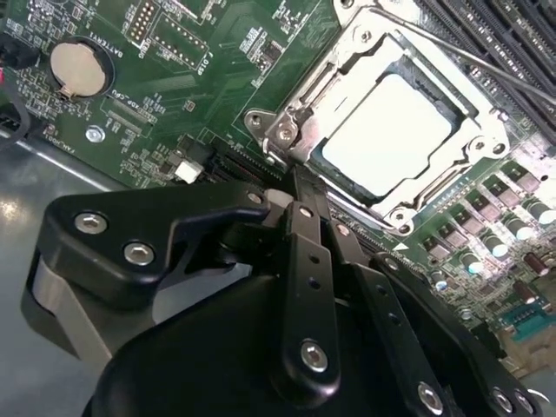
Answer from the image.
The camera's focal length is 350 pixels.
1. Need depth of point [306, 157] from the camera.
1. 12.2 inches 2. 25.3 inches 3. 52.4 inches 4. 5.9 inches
4
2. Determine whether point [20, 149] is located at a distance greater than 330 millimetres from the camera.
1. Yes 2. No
2
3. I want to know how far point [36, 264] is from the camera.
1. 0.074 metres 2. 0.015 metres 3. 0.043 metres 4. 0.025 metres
1
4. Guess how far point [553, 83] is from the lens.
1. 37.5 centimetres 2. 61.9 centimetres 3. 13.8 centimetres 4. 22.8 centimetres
3
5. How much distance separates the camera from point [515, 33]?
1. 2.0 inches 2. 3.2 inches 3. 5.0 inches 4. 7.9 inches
3
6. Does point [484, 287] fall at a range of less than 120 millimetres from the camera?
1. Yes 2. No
2
